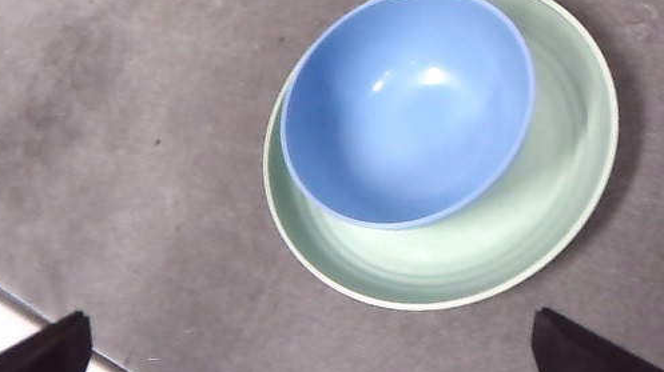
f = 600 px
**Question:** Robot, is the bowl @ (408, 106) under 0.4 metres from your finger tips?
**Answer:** yes

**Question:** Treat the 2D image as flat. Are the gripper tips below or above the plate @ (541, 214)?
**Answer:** below

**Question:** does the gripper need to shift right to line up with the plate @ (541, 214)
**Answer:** yes

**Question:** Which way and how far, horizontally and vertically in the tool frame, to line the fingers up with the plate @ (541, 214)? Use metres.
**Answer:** 0.120 metres right, then 0.056 metres down

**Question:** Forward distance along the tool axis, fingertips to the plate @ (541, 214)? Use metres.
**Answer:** approximately 0.184 metres

